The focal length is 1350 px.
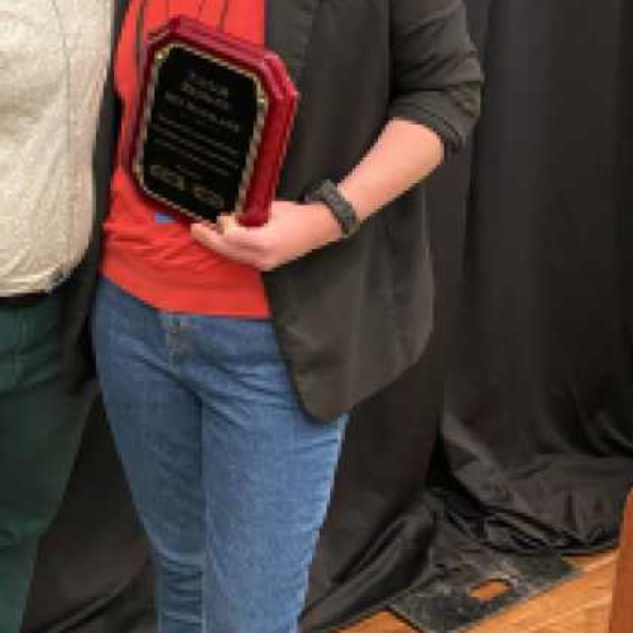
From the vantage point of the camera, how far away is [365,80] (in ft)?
4.87

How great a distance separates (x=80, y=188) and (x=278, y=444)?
382 millimetres

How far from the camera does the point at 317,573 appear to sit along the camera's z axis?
257 cm

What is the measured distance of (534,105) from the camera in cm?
276

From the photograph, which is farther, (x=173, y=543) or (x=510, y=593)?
(x=510, y=593)

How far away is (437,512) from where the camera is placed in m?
2.80

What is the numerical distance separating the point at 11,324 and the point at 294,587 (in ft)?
1.53

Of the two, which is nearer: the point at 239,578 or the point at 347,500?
the point at 239,578

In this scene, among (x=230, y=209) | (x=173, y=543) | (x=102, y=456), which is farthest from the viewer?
(x=102, y=456)

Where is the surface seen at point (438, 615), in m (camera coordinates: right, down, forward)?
(0.22, 0.53, 2.53)

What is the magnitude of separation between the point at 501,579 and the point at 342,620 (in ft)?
1.13

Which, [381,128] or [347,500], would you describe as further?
[347,500]

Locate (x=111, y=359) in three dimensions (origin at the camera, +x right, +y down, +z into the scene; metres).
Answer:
(-0.25, 0.05, 1.62)

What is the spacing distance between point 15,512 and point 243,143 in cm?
77

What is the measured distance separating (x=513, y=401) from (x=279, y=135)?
5.46ft

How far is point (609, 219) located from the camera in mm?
3006

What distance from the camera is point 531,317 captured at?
2942 mm

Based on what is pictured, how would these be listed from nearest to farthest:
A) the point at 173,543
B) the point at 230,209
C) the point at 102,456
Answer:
the point at 230,209 < the point at 173,543 < the point at 102,456

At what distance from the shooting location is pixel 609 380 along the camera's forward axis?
313cm

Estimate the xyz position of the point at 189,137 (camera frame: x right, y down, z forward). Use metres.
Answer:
(-0.14, -0.19, 1.44)

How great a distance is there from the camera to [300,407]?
1546 millimetres

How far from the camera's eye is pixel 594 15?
282 centimetres

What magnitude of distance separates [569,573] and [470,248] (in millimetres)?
653
